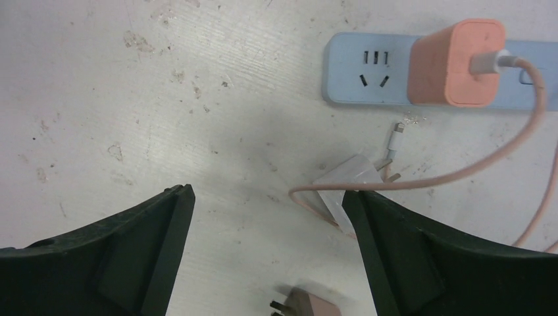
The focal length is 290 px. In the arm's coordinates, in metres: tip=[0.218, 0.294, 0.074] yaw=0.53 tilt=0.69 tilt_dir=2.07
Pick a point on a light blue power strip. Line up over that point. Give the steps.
Light blue power strip: at (366, 56)
Spot straight below the gripper: (270, 164)
Gap right in the picture ~ 0.061 m
Gap up in the picture ~ 0.076 m
Picture right, in the arm's axes = (cos(yaw), sin(yaw)) = (cos(0.53), sin(0.53)) = (0.863, 0.506)
Picture up, in the arm's axes = (-sin(yaw), cos(yaw)) = (-0.506, 0.863)
Move = gap right * picture right + gap up * picture up = 0.061 * (0.863, 0.506) + 0.076 * (-0.506, 0.863) = (0.014, 0.096) m
Goal = tip + move = (0.218, 0.294) + (0.014, 0.096) = (0.232, 0.390) m
Length of the move = sqrt(0.014**2 + 0.096**2) = 0.097 m
Lined up to begin with (within 0.02 m)? 0.097 >= 0.02, so no
